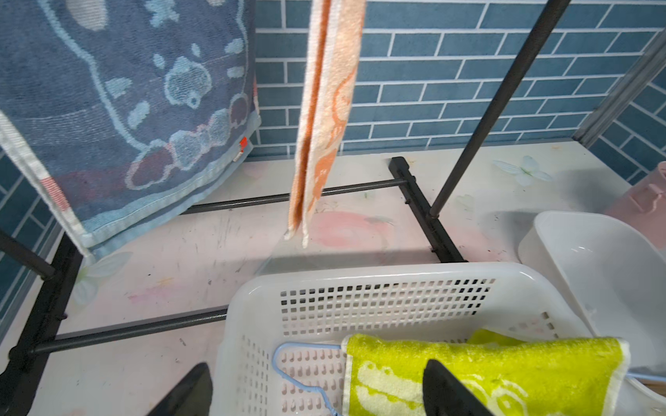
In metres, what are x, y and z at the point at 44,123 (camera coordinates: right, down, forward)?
(-0.181, -0.050, 0.155)

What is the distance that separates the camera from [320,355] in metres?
0.31

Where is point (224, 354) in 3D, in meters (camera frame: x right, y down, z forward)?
(-0.093, 0.118, 0.218)

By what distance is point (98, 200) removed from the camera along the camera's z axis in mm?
207

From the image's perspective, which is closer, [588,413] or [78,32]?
[78,32]

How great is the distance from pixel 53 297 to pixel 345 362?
37.8 centimetres

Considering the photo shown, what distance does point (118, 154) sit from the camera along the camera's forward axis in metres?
0.20

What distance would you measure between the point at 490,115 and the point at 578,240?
0.936 feet

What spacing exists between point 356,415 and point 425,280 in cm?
15.3

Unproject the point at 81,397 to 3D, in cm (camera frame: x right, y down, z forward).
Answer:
(-27.6, 19.4, 26.5)

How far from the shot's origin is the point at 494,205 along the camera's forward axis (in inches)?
20.58

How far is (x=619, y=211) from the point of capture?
461mm

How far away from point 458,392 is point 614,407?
27.2 centimetres

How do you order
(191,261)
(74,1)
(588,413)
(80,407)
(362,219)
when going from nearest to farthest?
(74,1) < (588,413) < (80,407) < (191,261) < (362,219)

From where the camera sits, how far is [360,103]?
0.54 meters

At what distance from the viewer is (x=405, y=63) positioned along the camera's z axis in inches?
19.80

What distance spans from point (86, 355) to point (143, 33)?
0.34 metres

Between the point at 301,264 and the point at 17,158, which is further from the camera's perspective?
the point at 301,264

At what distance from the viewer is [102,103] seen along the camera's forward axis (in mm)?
173

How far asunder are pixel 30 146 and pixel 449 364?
375 millimetres

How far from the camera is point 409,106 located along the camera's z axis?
57.0 centimetres

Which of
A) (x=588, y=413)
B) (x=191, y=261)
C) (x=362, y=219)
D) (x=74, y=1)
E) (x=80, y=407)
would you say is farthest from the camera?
(x=362, y=219)
